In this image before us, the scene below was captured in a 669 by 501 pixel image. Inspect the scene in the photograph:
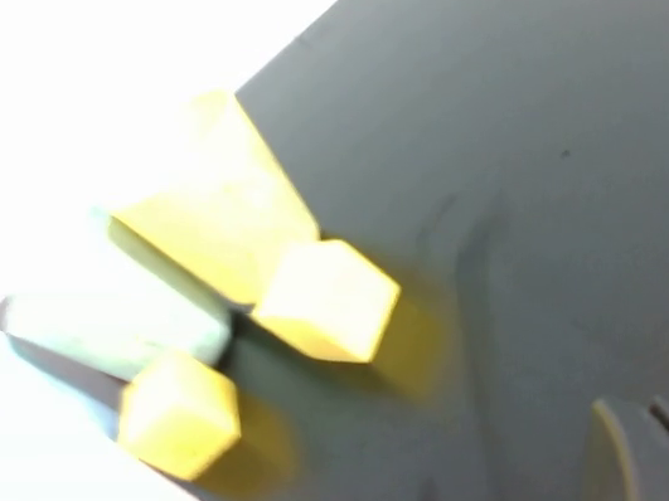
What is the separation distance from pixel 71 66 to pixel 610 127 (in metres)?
0.50

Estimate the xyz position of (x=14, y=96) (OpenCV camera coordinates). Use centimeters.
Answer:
(-26.6, -12.9, 63.6)

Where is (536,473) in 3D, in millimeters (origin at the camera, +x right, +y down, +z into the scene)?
(49, 55, 188)

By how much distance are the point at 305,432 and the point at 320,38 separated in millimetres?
255

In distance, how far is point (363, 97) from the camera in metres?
0.35

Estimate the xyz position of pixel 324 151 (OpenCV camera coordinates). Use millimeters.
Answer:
(-5, -46, 351)

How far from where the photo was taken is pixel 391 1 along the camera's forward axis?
1.286 feet

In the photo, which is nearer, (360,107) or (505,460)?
(505,460)

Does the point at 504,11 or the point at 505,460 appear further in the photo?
the point at 504,11

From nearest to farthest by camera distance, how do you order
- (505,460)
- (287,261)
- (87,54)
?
(505,460) < (287,261) < (87,54)

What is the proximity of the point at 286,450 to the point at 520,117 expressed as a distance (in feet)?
0.46

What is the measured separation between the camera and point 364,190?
12.19 inches

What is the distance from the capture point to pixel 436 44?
33.2 cm

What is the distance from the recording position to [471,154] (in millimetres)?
273

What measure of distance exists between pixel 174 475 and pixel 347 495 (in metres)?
0.09

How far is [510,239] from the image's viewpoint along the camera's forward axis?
0.775ft

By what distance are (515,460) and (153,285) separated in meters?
0.16

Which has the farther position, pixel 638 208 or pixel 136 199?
pixel 136 199

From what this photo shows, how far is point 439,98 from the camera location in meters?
0.31

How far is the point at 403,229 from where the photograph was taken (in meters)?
0.28

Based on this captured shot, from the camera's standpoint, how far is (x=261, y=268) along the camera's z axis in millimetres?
291

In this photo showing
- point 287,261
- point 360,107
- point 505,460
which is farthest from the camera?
point 360,107

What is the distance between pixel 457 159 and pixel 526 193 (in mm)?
40
